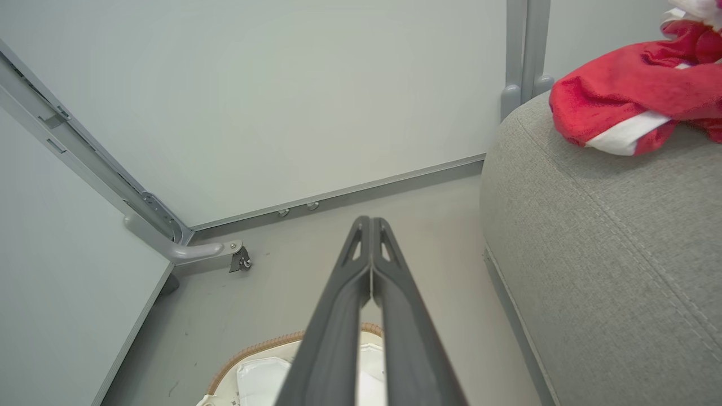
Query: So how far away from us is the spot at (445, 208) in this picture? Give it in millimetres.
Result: 671 millimetres
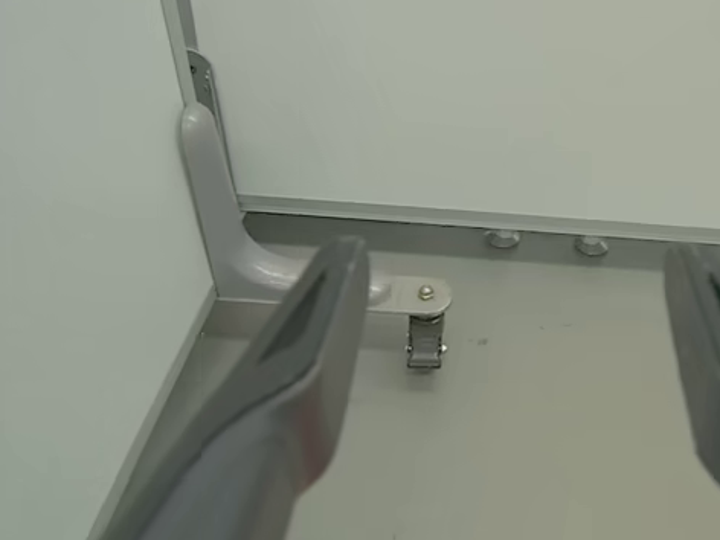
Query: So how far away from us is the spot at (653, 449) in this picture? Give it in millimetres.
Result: 600 millimetres
